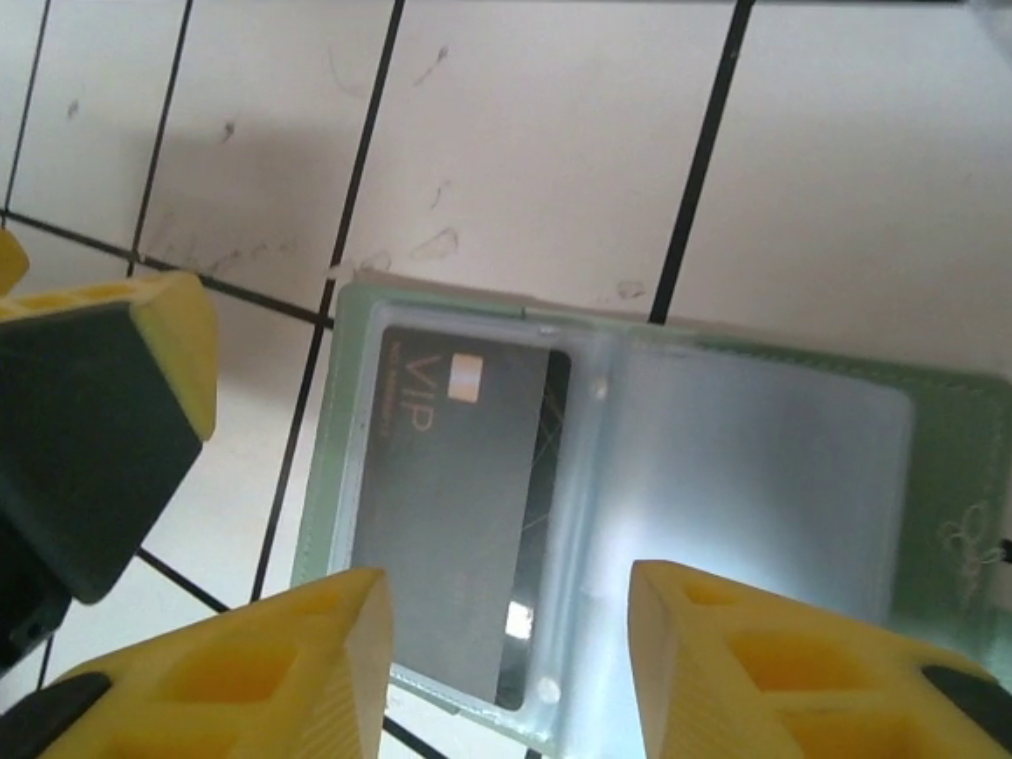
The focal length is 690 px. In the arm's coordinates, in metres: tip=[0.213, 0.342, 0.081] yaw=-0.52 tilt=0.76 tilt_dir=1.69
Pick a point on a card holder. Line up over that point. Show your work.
Card holder: at (963, 446)
Where the gripper would land: (662, 533)
Error right in the picture ≈ 0.059 m
Error up in the picture ≈ 0.019 m
Picture right, in the arm's axes = (cos(yaw), sin(yaw)) = (cos(-0.52), sin(-0.52)) = (0.868, -0.497)
Picture up, in the arm's axes = (-sin(yaw), cos(yaw)) = (0.497, 0.868)
Move = error right * picture right + error up * picture up = 0.059 * (0.868, -0.497) + 0.019 * (0.497, 0.868) = (0.061, -0.013) m
New position = tip + move = (0.213, 0.342) + (0.061, -0.013) = (0.274, 0.329) m
Distance to move = sqrt(0.061^2 + (-0.013)^2) = 0.062 m
Lined up before moving (within 0.02 m)? 0.062 >= 0.02, so no
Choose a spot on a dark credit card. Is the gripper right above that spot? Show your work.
Dark credit card: at (451, 506)
Where the gripper would land: (662, 533)
Error right in the picture ≈ -0.054 m
Error up in the picture ≈ 0.004 m
Picture right, in the arm's axes = (cos(yaw), sin(yaw)) = (cos(-0.52), sin(-0.52)) = (0.868, -0.497)
Picture up, in the arm's axes = (-sin(yaw), cos(yaw)) = (0.497, 0.868)
Move = error right * picture right + error up * picture up = -0.054 * (0.868, -0.497) + 0.004 * (0.497, 0.868) = (-0.045, 0.030) m
New position = tip + move = (0.213, 0.342) + (-0.045, 0.030) = (0.168, 0.372) m
Distance to move = sqrt((-0.045)^2 + 0.030^2) = 0.054 m
Lined up (within 0.02 m)? 0.054 >= 0.02, so no
